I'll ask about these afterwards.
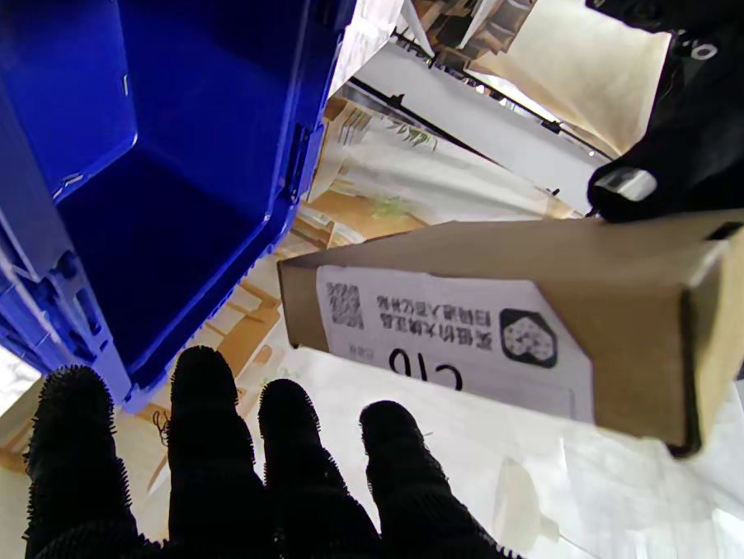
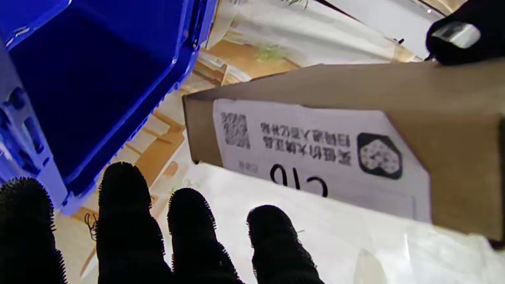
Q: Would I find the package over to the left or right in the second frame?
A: Right
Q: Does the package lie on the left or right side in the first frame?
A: Right
